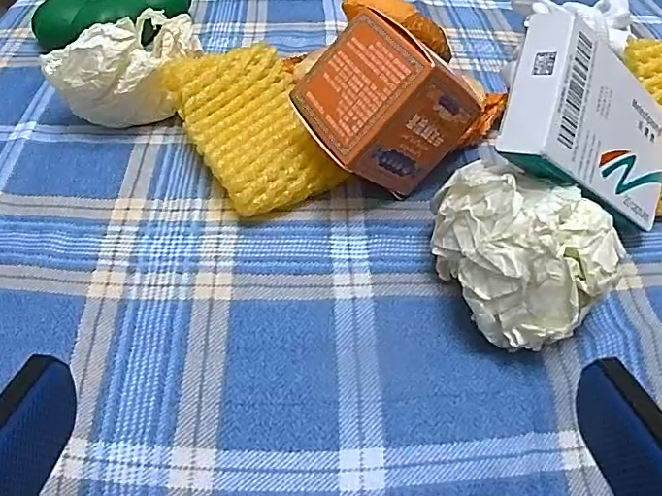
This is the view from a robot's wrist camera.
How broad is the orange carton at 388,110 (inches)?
It's about 2.3 in across.
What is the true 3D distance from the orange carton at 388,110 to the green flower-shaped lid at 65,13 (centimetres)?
~21.1 cm
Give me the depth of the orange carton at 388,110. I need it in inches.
I'd estimate 7.7 in.
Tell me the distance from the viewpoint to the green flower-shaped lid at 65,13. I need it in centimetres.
Somewhere near 30.1 cm.
